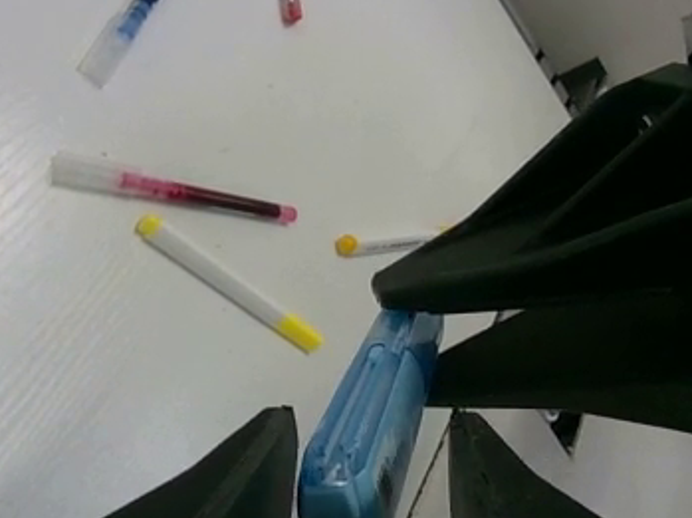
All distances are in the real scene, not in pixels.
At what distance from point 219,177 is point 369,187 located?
12.1cm

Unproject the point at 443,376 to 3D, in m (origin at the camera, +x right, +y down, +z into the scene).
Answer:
(0.023, 0.028, 0.182)

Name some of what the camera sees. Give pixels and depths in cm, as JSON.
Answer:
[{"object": "blue highlighter", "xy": [371, 419], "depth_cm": 13.5}]

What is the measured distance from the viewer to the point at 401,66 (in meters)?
0.593

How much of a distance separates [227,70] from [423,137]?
17.4 cm

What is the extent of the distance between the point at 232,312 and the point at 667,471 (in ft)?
1.638

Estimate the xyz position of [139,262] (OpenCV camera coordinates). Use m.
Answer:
(-0.102, 0.003, 0.395)

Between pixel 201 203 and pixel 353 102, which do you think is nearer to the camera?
pixel 201 203

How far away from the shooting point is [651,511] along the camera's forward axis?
67.1cm

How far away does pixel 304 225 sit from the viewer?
0.479 metres

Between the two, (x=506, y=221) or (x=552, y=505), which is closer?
(x=552, y=505)

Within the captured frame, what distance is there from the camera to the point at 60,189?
37.8cm

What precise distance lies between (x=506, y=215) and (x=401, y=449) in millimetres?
66

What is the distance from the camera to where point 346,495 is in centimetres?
12.4

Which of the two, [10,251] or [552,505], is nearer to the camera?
[552,505]

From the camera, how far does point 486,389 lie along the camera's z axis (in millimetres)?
173

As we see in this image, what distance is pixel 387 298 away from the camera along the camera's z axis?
173mm

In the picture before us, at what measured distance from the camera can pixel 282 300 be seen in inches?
17.76
